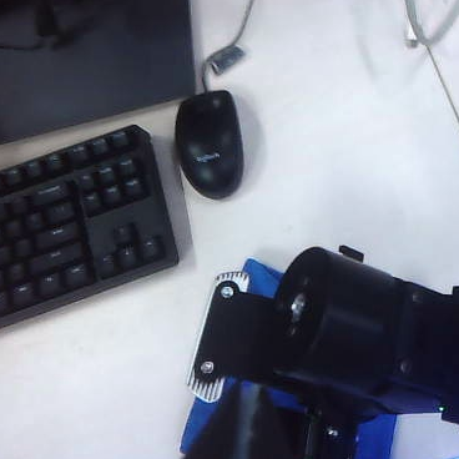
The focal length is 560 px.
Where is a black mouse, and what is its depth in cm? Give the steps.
Pixel: (208, 144)
Opposite edges: (201, 94), (216, 199)
Size in the image = √((216 − 201)² + (199 − 94)²) = 106 px
True size ≈ 10.4 cm
Distance from the camera = focal length × true size / size in the image = 560 × 10.4 / 106 = 54.9 cm
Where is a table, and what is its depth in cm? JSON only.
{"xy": [343, 152], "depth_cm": 52.8}
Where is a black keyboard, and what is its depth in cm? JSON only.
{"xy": [20, 227], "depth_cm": 50.5}
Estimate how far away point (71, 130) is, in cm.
57.6
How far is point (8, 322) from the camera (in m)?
0.49
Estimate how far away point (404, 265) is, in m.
0.48
